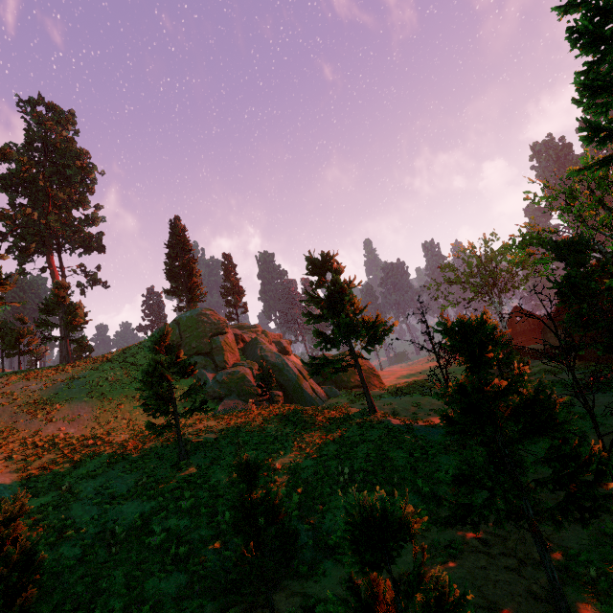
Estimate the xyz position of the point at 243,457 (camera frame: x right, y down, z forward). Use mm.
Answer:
(-1476, 3549, 7211)

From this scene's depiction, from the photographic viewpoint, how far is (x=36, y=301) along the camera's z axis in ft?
259

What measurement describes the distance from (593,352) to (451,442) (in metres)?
28.0

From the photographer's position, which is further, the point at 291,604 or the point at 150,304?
the point at 150,304

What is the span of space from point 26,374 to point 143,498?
2482 centimetres

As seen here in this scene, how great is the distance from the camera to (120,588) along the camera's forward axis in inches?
315

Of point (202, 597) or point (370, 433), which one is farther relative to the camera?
point (370, 433)

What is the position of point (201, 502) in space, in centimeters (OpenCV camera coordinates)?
(-375, 699, 1095)

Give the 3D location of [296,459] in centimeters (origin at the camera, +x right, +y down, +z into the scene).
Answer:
(-46, 700, 1405)

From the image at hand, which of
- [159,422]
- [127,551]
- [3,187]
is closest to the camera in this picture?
[127,551]

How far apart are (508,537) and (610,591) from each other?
2382 millimetres

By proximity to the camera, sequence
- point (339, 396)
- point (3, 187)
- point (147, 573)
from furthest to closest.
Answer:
point (3, 187) > point (339, 396) > point (147, 573)

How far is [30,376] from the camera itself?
2644 cm

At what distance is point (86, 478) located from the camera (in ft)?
40.3

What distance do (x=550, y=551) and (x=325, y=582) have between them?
588cm

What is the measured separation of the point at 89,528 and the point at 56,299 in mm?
28232

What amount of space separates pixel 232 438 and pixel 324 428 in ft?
16.6

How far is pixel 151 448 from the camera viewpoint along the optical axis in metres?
15.3

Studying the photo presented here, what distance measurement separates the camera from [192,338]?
29.2 m

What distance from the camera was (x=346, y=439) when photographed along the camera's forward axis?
52.2 feet

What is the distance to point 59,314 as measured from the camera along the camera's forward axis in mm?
39094

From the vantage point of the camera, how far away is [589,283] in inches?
599

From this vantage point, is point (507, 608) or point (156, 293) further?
point (156, 293)
